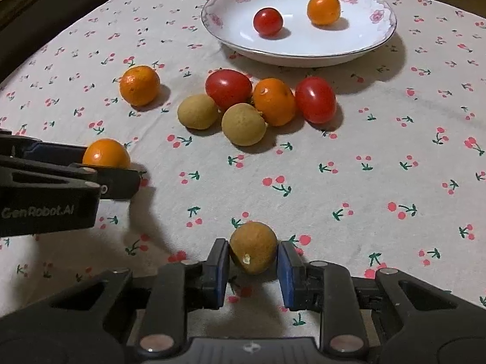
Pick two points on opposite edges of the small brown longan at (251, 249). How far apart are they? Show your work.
Real size ≈ 2.2 cm
Endpoints: (239, 264), (270, 227)
Size in the image = √((270 - 239)² + (264 - 227)²) = 48 px
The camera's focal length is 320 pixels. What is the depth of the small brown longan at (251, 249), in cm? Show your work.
Depth = focal length · real size / size in the image = 320 · 2.2 / 48 = 14.7 cm
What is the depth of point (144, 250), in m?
0.186
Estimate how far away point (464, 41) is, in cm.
29.0
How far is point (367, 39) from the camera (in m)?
0.274
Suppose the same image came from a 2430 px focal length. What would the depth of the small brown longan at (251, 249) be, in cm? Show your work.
Depth = focal length · real size / size in the image = 2430 · 2.2 / 48 = 111.4 cm
